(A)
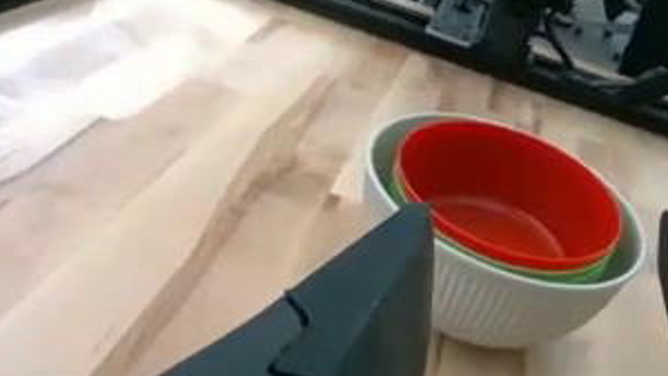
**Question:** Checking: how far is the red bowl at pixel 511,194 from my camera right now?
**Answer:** approximately 427 mm

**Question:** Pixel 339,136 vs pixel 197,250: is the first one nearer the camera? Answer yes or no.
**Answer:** no

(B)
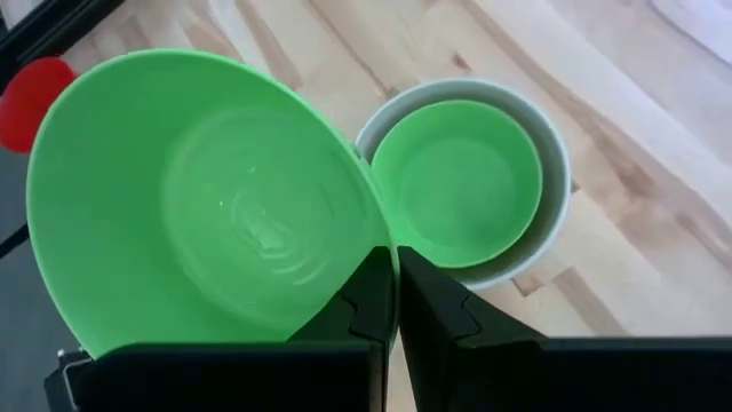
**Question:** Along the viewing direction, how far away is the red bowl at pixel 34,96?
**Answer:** approximately 451 mm

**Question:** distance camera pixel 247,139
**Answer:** approximately 141 mm

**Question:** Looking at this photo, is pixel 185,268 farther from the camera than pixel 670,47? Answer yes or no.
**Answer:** no

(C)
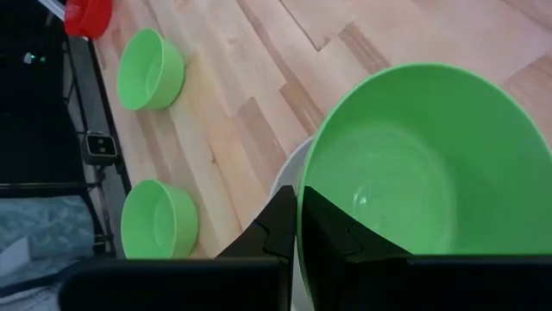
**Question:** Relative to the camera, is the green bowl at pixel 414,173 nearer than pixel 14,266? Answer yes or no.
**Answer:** yes

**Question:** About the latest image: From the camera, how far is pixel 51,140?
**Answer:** approximately 2401 mm

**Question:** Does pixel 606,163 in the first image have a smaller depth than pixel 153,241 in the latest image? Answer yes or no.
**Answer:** no

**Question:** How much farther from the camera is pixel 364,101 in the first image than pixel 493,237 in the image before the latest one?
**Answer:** 311 mm

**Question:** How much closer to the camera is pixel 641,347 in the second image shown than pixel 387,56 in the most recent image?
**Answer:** 211 mm

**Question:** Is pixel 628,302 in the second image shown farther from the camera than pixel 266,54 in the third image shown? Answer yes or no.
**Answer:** no

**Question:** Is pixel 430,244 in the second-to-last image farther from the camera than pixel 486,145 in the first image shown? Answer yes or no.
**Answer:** no

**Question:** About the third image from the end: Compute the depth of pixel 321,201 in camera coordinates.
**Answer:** approximately 457 mm

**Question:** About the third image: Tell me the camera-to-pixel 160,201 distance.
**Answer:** approximately 401 mm

